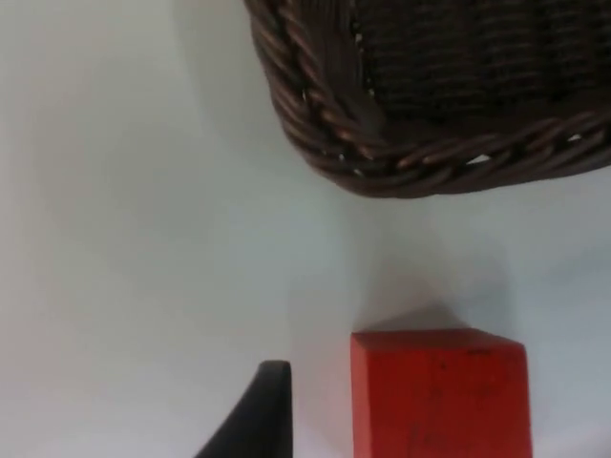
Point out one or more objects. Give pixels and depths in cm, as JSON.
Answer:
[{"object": "red cube", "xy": [438, 391], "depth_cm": 17.4}]

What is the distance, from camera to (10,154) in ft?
0.731

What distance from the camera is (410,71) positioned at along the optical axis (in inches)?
8.42

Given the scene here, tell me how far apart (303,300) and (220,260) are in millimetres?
35

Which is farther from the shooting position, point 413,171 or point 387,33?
point 387,33

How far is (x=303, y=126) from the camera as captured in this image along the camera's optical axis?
155 mm

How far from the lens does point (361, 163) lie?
0.154 m

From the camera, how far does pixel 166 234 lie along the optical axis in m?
0.222

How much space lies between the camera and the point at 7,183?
0.222 meters

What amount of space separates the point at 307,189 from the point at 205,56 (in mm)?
65

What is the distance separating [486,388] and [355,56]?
0.120 metres

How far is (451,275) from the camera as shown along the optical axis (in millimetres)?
224

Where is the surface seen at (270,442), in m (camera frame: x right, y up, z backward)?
(-0.005, -0.028, -0.082)

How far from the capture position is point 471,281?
22.4cm

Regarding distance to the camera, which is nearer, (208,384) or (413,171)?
(413,171)

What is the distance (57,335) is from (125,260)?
0.036 meters

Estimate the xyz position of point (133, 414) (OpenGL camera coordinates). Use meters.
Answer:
(-0.064, -0.064, -0.216)

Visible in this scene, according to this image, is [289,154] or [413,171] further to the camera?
[289,154]
